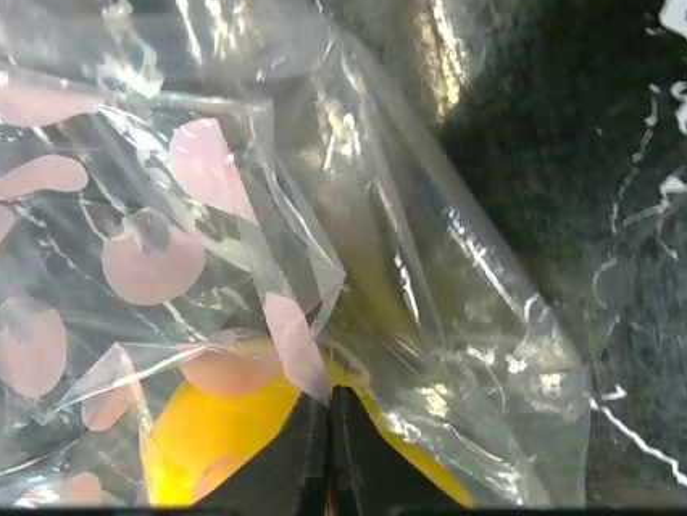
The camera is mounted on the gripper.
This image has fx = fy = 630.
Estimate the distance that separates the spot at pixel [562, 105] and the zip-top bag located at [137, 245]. The segment joining the spot at pixel [562, 105] and the zip-top bag located at [137, 245] has a length of 10.5 centimeters.
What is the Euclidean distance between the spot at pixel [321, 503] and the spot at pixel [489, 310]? A straight line from the spot at pixel [321, 503] to the spot at pixel [489, 310] would be 7.7 centimeters long.
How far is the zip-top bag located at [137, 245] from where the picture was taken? Looking through the camera, the zip-top bag located at [137, 245] is about 16.1 centimeters away.
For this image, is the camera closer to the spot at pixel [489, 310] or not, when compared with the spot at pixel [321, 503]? no
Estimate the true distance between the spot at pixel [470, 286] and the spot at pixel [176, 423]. As the crow flies, the spot at pixel [470, 286] to the spot at pixel [176, 423] is 7.9 centimeters.
